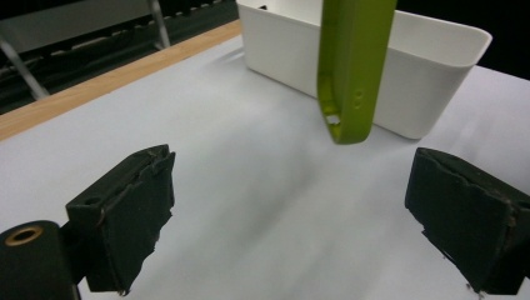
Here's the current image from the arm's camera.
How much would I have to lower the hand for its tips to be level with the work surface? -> approx. 124 millimetres
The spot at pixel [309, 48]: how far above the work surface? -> approx. 67 millimetres
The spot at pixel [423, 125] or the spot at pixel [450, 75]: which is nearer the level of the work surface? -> the spot at pixel [423, 125]
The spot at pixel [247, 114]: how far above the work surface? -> approx. 0 millimetres
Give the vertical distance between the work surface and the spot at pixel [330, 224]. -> approx. 0 millimetres
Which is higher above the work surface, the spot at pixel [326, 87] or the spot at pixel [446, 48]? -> the spot at pixel [326, 87]
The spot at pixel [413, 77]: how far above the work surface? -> approx. 75 millimetres
